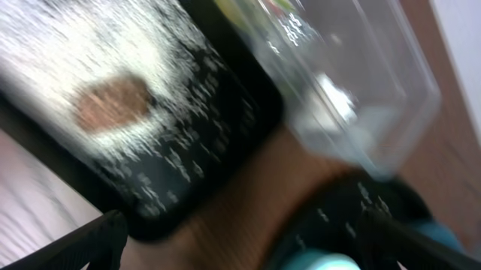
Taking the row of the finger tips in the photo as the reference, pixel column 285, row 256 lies below it.
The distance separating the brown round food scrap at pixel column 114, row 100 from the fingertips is 18.2 cm.
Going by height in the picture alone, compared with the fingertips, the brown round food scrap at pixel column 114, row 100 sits higher.
